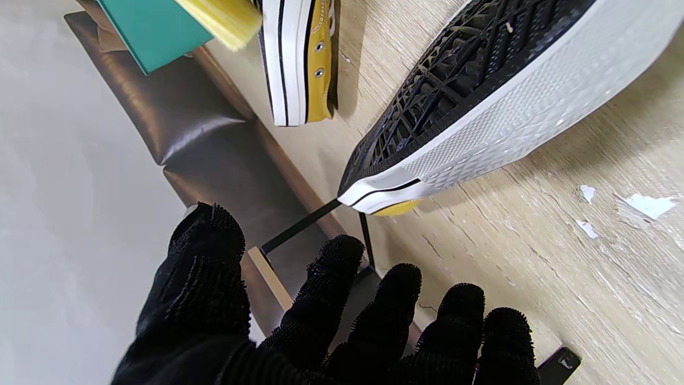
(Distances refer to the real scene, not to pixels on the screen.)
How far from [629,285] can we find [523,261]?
59 mm

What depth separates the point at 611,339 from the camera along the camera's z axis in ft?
0.604

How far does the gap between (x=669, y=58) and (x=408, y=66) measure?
131 millimetres

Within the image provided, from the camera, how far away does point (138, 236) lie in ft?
1.680

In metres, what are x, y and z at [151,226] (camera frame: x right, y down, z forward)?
(-0.346, 0.061, 0.523)

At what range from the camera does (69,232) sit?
0.489 metres

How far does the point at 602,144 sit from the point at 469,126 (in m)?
0.083

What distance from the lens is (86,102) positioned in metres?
0.575

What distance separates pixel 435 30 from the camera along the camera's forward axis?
0.176m

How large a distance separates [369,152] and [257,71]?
37.7 centimetres

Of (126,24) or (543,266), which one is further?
(126,24)

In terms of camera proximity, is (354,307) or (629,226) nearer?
(629,226)

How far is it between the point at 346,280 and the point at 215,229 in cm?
6.0

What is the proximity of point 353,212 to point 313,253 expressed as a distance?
0.145 meters

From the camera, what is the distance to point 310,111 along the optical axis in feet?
0.967

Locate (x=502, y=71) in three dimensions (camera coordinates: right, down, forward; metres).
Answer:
(0.048, -0.036, 0.090)

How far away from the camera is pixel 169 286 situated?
66 millimetres

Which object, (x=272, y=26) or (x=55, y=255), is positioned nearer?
(x=272, y=26)

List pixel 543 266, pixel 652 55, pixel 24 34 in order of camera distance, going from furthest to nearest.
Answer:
1. pixel 24 34
2. pixel 543 266
3. pixel 652 55

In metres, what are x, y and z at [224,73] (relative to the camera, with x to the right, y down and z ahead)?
(-0.259, -0.260, 0.653)

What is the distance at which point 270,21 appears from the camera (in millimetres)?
216

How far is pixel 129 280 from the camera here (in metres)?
0.483

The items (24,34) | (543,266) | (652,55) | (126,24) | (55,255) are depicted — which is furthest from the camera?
(24,34)
